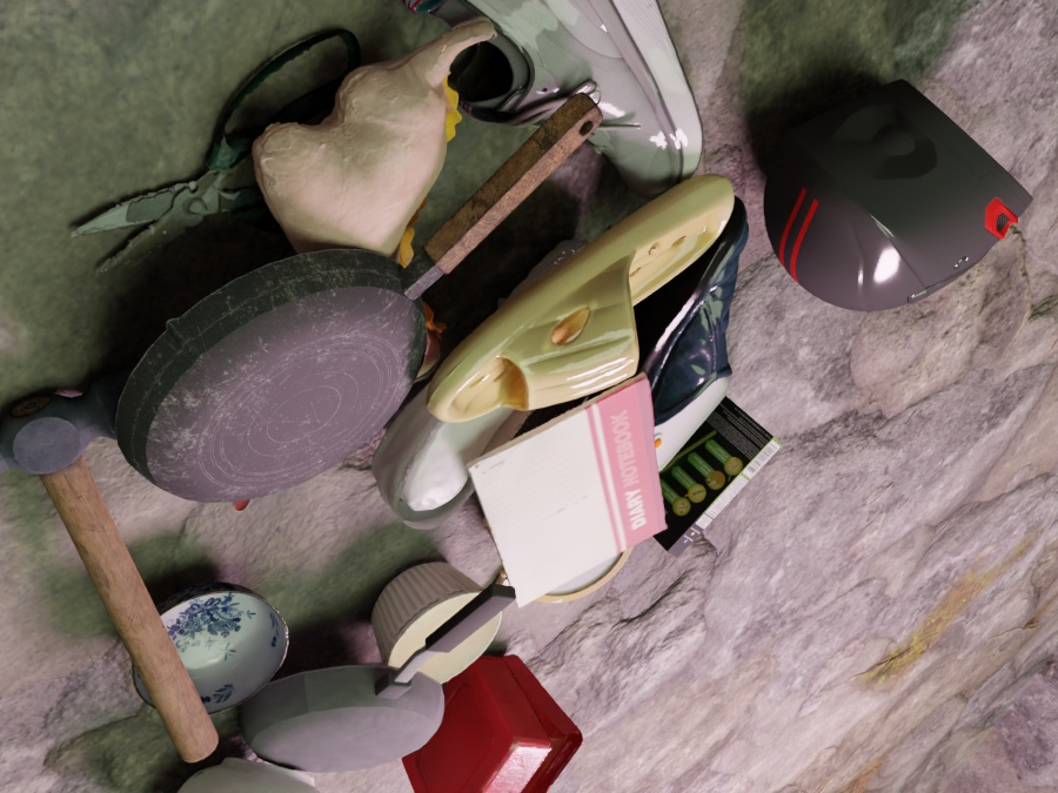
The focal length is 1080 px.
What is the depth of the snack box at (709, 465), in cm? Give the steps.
Opposite edges: (756, 421), (655, 539)
True span across the view ≈ 15.1 cm
Span in the image = √((756 − 655)² + (539 − 421)²) = 155 px
Distance = focal length × true span / span in the image = 1080 × 15.1 / 155 = 105.2 cm
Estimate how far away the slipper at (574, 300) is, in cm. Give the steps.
Opposite edges: (431, 414), (734, 195)
True span across the view ≈ 25.0 cm
Span in the image = √((734 − 431)² + (414 − 195)²) = 374 px
Distance = focal length × true span / span in the image = 1080 × 25.0 / 374 = 72.2 cm
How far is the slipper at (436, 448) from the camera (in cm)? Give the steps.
Opposite edges: (581, 241), (393, 513)
True span across the view ≈ 24.7 cm
Span in the image = √((581 − 393)² + (513 − 241)²) = 331 px
Distance = focal length × true span / span in the image = 1080 × 24.7 / 331 = 80.6 cm
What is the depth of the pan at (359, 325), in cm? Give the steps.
Opposite edges: (125, 384), (599, 126)
True span across the view ≈ 32.0 cm
Span in the image = √((599 − 125)² + (384 − 126)²) = 540 px
Distance = focal length × true span / span in the image = 1080 × 32.0 / 540 = 64.0 cm
